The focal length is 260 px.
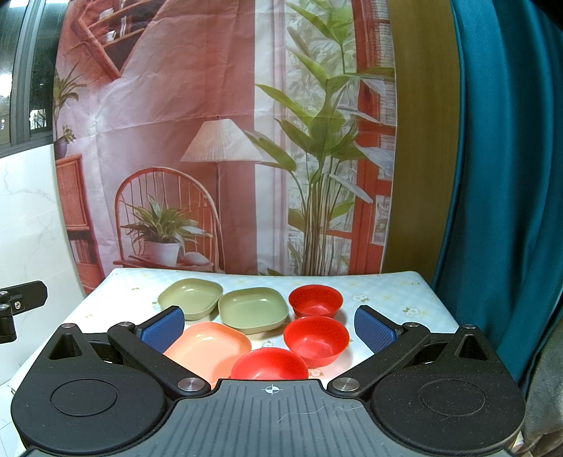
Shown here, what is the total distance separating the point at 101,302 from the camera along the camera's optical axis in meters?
0.606

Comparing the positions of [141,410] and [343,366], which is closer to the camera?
[141,410]

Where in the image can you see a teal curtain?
[510,175]

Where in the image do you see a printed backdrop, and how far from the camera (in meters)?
(225,140), 0.692 meters

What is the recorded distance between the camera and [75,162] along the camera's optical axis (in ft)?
2.524

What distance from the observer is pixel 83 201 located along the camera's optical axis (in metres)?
0.830

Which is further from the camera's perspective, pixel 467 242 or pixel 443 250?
pixel 443 250

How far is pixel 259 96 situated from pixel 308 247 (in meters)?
0.460

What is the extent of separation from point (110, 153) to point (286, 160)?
0.600m

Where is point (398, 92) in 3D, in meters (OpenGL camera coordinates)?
(0.359, 0.424, -0.575)

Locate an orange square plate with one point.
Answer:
(209,346)

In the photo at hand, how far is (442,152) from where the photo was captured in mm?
651

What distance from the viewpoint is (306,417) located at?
1.83 inches

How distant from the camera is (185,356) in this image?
45.0 centimetres

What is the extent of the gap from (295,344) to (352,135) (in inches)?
21.26

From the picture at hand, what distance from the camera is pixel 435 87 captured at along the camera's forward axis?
570 millimetres

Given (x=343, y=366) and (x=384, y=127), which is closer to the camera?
(x=343, y=366)

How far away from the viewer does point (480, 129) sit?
491mm

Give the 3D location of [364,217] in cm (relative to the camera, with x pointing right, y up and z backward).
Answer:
(27.5, 8.1, -72.1)

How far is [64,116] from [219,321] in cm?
97.7
